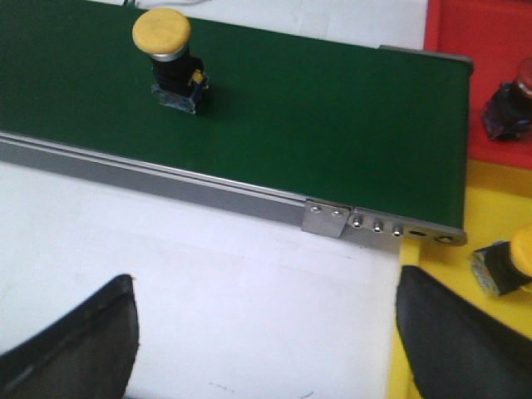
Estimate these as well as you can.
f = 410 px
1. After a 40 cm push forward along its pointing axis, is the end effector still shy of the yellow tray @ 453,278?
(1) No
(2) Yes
(1)
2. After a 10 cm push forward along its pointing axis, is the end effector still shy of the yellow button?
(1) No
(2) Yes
(2)
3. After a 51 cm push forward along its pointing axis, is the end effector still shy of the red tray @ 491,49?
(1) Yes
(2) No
(2)
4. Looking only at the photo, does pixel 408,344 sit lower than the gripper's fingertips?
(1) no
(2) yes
(2)
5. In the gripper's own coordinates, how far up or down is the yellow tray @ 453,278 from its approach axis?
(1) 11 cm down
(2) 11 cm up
(1)
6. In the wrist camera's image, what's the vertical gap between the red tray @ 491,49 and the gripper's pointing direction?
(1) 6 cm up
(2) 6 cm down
(1)
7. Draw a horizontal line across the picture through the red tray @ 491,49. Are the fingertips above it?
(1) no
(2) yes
(1)
